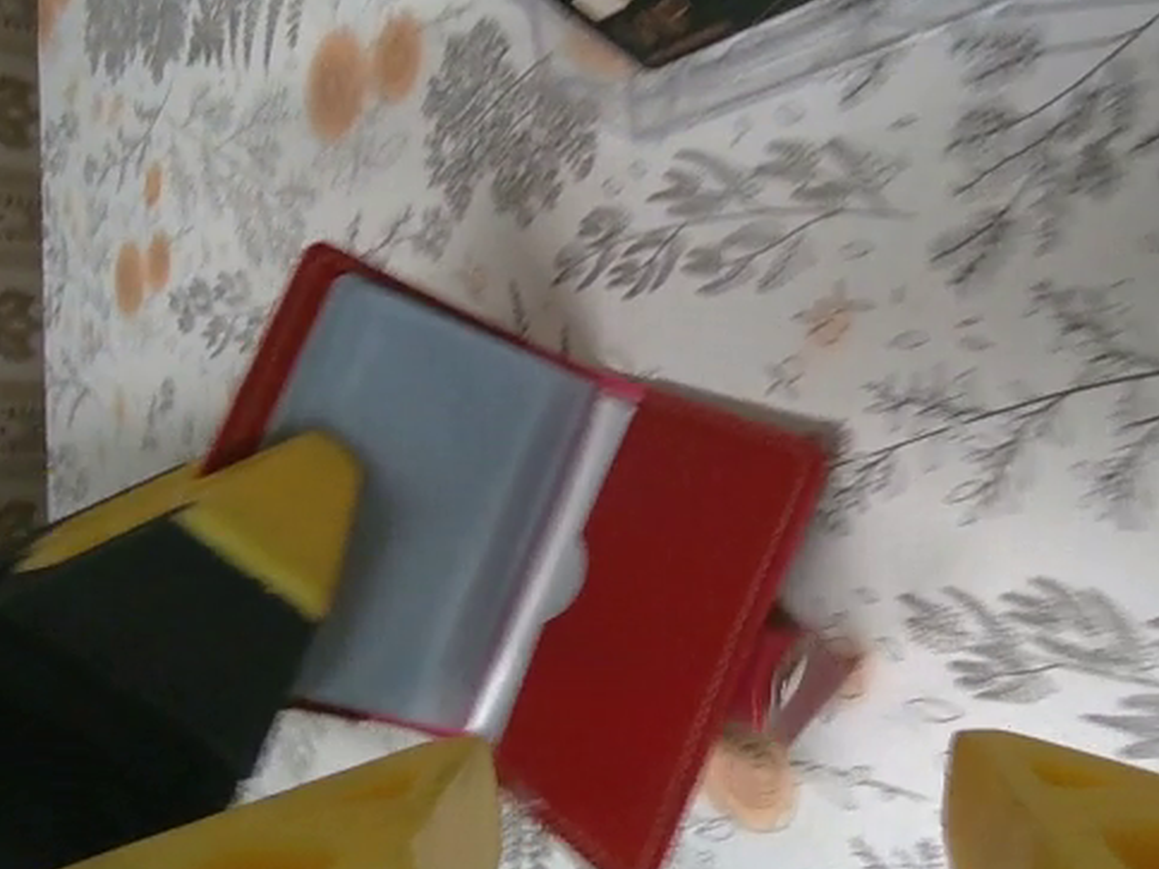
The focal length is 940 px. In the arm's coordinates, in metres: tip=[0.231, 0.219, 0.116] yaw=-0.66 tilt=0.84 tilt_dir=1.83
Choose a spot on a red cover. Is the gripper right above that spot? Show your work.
Red cover: at (707, 503)
Spot straight below the gripper: (1089, 623)
Offset right in the picture ≈ -0.078 m
Offset up in the picture ≈ 0.021 m
Picture right, in the arm's axes = (cos(yaw), sin(yaw)) = (cos(-0.66), sin(-0.66)) = (0.790, -0.613)
Picture up, in the arm's axes = (-sin(yaw), cos(yaw)) = (0.613, 0.790)
Move = offset right × picture right + offset up × picture up = -0.078 × (0.790, -0.613) + 0.021 × (0.613, 0.790) = (-0.049, 0.064) m
New position = tip + move = (0.231, 0.219) + (-0.049, 0.064) = (0.182, 0.283) m
Distance to move = √((-0.049)² + 0.064²) = 0.081 m
Lined up (within 0.02 m)? 0.081 ≥ 0.02, so no
